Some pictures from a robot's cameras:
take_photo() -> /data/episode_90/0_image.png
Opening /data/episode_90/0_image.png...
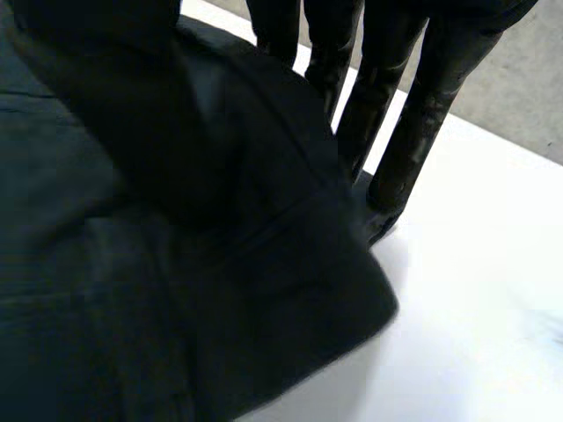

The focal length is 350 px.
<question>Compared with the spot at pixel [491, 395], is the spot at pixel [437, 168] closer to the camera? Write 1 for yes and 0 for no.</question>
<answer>0</answer>
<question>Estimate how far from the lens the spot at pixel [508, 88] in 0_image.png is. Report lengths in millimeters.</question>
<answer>480</answer>
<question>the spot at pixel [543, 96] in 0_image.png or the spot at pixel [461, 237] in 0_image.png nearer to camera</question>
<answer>spot at pixel [461, 237] in 0_image.png</answer>
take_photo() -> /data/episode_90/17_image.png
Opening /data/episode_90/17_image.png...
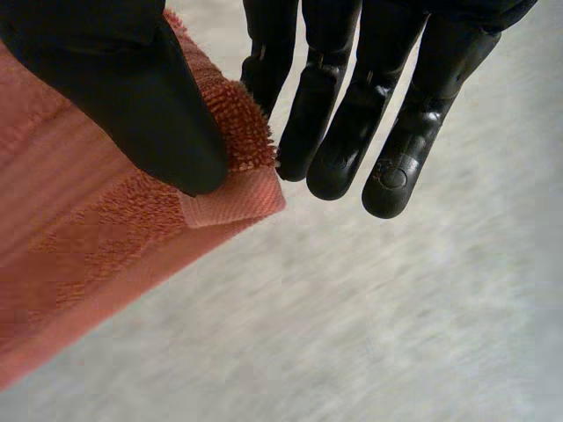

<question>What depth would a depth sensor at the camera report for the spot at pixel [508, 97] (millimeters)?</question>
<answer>763</answer>
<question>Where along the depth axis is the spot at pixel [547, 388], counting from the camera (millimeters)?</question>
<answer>757</answer>
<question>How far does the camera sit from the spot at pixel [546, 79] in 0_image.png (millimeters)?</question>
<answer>454</answer>
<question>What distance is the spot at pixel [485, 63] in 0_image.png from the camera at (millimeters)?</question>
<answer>483</answer>
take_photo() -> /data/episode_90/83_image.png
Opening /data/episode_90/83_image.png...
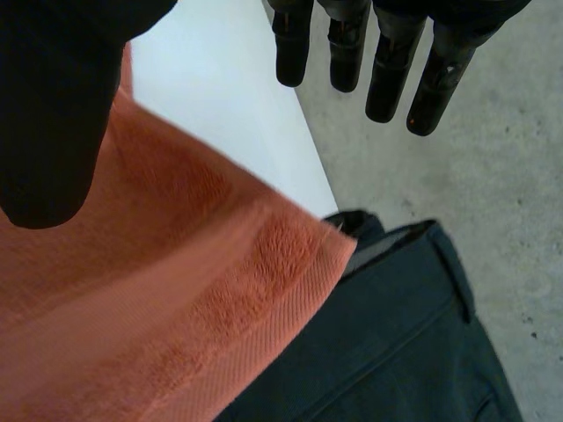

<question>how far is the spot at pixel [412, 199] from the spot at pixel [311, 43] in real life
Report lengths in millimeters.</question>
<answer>297</answer>
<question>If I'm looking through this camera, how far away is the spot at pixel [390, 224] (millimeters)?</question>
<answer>552</answer>
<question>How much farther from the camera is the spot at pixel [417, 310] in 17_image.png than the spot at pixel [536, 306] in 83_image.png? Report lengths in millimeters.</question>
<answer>189</answer>
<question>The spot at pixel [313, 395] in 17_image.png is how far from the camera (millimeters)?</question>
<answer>589</answer>
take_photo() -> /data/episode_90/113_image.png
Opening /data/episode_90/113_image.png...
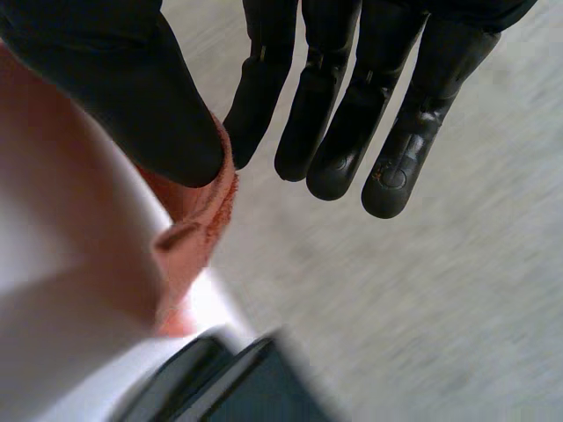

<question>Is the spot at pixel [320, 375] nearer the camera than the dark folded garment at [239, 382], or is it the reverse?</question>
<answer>dark folded garment at [239, 382]</answer>
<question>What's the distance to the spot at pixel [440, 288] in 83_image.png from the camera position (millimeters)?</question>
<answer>181</answer>
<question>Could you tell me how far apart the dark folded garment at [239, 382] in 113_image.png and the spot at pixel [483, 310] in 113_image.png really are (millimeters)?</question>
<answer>499</answer>
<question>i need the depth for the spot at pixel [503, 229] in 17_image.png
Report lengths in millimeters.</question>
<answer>746</answer>
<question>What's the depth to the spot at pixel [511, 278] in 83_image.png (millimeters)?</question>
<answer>488</answer>
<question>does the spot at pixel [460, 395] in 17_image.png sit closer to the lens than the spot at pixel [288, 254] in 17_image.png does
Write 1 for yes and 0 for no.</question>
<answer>0</answer>
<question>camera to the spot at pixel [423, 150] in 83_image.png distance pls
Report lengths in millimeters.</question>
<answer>514</answer>
